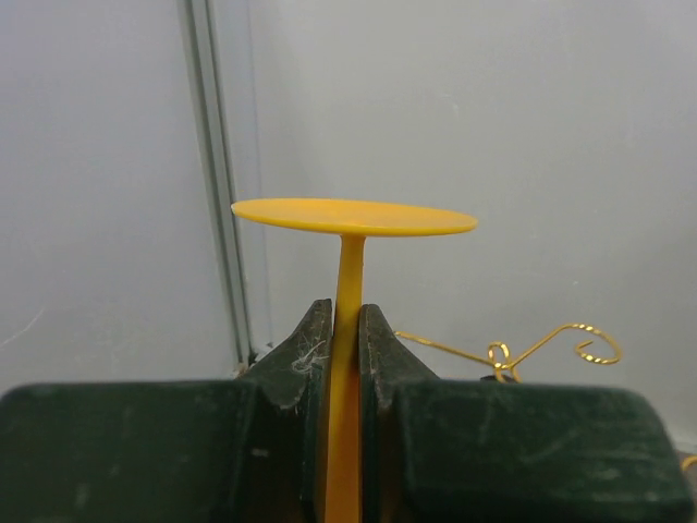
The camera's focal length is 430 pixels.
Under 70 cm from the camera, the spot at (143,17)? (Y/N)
Y
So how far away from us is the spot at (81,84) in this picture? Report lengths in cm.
In this image, the depth of the spot at (81,84) is roughly 37.2 cm.
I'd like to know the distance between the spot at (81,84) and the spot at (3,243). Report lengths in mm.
The direct distance between the spot at (81,84) and the spot at (3,243) works out to 152 mm.
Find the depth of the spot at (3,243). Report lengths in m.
The spot at (3,243) lies at roughly 0.329 m from the camera.
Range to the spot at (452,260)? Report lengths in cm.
The distance from the camera to the spot at (452,260) is 58.0 cm.
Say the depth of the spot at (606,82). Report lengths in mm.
Seen from the camera, the spot at (606,82) lies at a depth of 431 mm.
